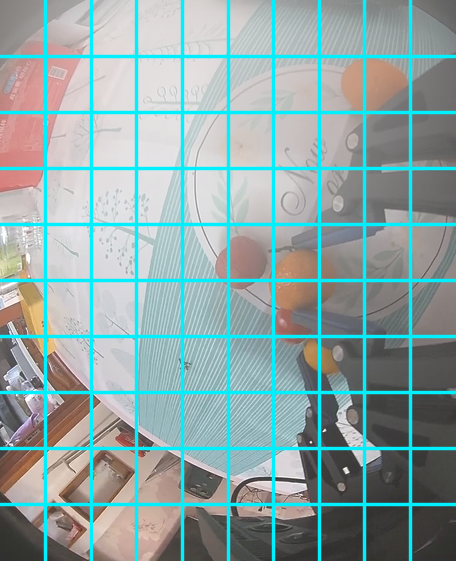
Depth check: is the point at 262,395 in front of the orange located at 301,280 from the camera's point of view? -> no
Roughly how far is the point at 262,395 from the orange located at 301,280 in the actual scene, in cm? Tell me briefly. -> Close to 14.3 centimeters.
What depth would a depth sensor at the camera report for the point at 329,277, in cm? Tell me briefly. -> Somewhere near 11.5 centimeters.
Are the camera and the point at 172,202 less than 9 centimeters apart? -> no
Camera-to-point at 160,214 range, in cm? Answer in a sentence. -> The depth is 16.7 centimeters.
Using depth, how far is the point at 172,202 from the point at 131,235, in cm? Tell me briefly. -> 5.8 centimeters or so.
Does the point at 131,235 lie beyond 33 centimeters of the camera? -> no
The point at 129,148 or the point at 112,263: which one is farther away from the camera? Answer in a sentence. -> The farther one is the point at 112,263.
